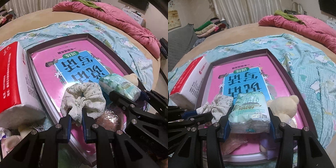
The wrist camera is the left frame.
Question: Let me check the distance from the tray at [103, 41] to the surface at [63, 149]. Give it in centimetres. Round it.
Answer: As the crow flies, the tray at [103, 41] to the surface at [63, 149] is 35 centimetres.

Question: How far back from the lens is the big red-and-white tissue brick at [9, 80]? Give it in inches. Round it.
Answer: Along the camera's viewing axis, the big red-and-white tissue brick at [9, 80] is 3 inches out.

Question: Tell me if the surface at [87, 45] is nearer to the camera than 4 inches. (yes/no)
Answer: No.

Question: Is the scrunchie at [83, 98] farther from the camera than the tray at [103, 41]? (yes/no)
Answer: No.

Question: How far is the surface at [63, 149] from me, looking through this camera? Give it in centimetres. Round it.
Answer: The distance between the lens and the surface at [63, 149] is 10 centimetres.

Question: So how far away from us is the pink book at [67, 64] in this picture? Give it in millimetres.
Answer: The distance from the camera to the pink book at [67, 64] is 193 millimetres.

